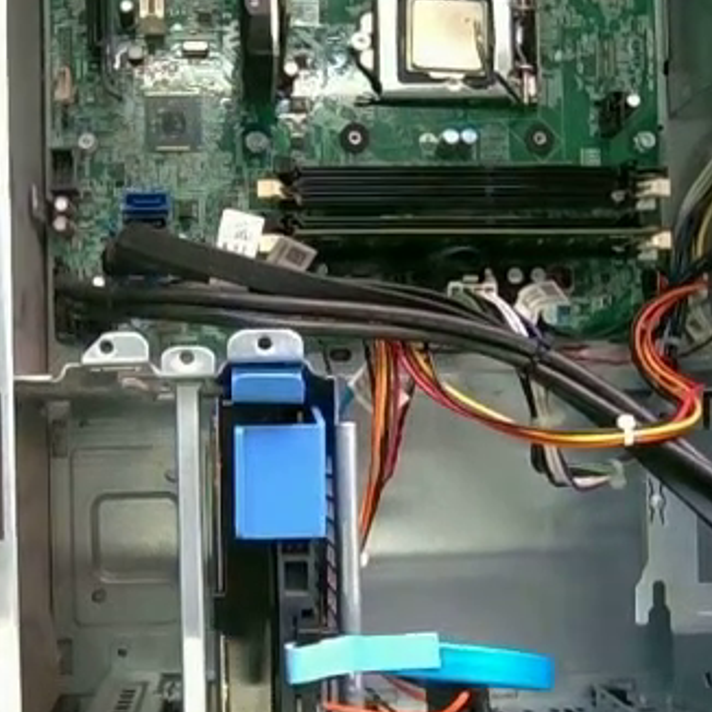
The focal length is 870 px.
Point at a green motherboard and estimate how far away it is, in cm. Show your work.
Location: (156, 112)
Edges: (48, 81), (657, 69)
Size in pixels = √((657 - 48)² + (81 - 69)²) = 609 px
Physical size ≈ 24.6 cm
Distance from the camera = focal length × physical size / size in pixels = 870 × 24.6 / 609 = 35.1 cm
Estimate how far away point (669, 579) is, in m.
0.304
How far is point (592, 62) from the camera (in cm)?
34.8
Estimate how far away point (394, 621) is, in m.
0.356
